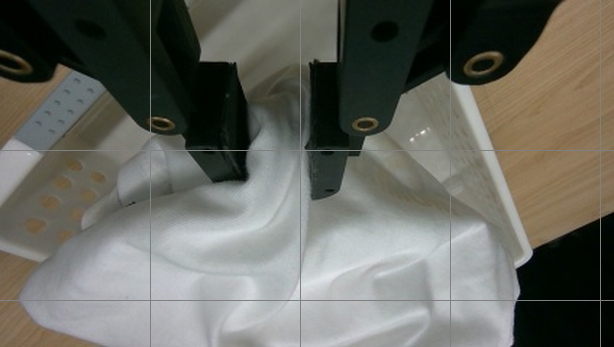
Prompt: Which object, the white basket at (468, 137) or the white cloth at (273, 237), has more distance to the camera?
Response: the white basket

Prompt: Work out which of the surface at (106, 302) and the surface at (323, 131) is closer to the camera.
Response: the surface at (323, 131)

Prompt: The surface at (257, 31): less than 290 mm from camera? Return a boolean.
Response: true

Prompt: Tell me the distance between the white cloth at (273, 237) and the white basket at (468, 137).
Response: approximately 125 mm

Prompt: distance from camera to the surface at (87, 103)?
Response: approximately 111 mm

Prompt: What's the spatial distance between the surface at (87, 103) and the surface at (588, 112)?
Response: approximately 339 mm

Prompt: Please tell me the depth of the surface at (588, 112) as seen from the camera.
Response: approximately 253 mm

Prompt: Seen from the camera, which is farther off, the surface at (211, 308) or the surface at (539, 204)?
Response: the surface at (539, 204)

